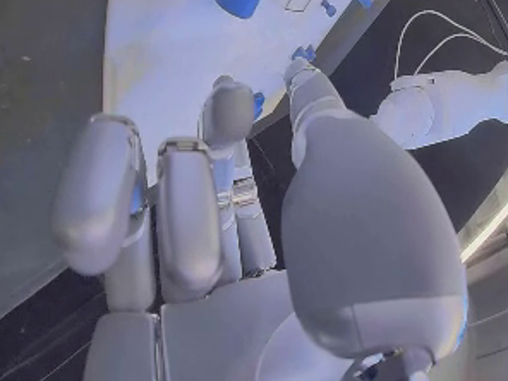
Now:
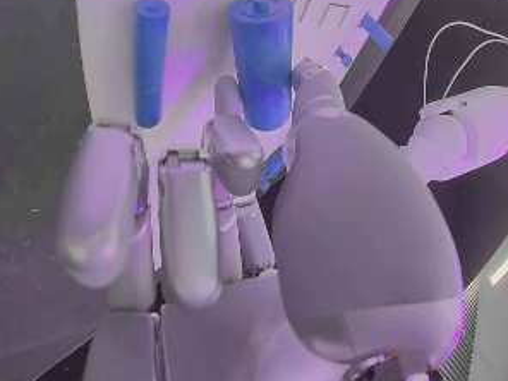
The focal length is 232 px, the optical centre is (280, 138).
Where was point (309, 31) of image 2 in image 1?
out of view
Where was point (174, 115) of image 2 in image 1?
out of view
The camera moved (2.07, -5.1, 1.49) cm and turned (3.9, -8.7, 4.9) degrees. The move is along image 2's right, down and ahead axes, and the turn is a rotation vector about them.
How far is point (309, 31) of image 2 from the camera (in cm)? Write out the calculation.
In image 1: out of view, so can't triangulate
Depth by eye ≈ 16.9 cm
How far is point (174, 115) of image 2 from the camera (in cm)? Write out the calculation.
In image 1: out of view, so can't triangulate
Depth by eye ≈ 13.8 cm
